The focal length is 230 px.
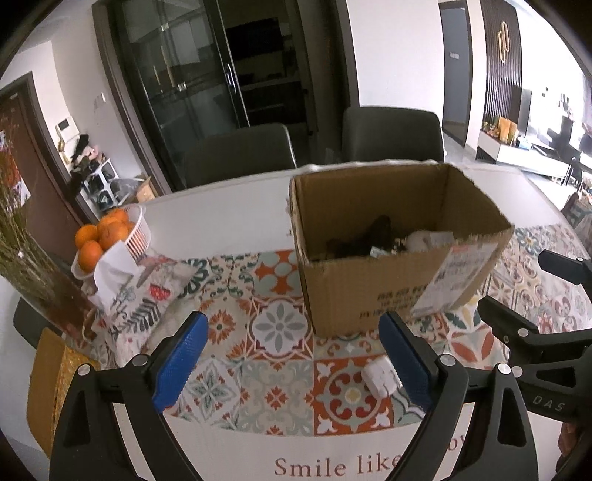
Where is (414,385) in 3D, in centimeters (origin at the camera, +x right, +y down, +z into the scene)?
(4.6, 5.2, 6.8)

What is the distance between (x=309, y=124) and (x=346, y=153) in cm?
95.3

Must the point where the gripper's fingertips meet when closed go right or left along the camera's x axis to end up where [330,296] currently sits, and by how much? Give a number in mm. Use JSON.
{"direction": "right", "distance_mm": 35}

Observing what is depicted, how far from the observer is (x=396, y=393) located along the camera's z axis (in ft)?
0.710

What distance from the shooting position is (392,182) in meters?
0.278

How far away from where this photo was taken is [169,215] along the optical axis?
22.41 inches

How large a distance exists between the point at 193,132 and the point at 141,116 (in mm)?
467

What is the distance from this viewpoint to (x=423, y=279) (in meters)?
0.194

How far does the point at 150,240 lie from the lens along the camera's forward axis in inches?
19.81

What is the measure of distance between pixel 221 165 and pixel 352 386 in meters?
0.671

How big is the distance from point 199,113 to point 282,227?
1.373 m

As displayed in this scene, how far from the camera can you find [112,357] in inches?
11.57

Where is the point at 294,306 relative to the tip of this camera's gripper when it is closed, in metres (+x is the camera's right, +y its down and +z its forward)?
(0.001, 0.045, 0.196)

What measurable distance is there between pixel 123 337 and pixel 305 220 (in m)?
0.342

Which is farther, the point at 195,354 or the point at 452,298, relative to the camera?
the point at 452,298

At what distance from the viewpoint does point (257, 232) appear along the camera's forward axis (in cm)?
45.0

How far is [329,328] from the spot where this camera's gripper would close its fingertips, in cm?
14.8

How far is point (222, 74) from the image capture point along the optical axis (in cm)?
106.2

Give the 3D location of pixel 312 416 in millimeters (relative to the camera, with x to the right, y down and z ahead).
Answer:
(23, 195, 217)

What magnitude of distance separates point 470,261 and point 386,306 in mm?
104

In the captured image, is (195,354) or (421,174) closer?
(195,354)

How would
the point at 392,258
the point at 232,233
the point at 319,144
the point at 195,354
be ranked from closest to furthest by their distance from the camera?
the point at 195,354 < the point at 392,258 < the point at 232,233 < the point at 319,144

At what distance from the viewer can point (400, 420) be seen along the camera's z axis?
0.192 m

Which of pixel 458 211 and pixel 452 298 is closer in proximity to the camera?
pixel 452 298

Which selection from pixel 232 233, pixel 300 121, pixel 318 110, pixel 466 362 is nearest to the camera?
pixel 466 362

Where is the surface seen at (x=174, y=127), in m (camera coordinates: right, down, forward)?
(-0.873, -0.910, 1.320)

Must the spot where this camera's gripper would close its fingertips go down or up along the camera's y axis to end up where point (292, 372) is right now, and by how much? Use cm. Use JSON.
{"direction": "down", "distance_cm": 11.8}
